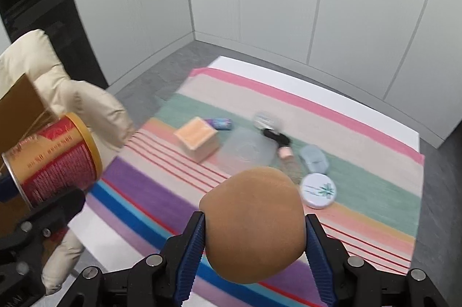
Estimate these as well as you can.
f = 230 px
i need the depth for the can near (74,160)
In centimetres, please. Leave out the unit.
10.6
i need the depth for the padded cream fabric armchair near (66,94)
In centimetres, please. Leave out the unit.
41.2
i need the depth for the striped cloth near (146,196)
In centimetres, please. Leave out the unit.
33.3
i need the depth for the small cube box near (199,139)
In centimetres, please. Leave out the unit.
33.9
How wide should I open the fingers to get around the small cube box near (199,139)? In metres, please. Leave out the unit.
0.058
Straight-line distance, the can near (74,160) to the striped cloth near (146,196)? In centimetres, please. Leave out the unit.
24.3
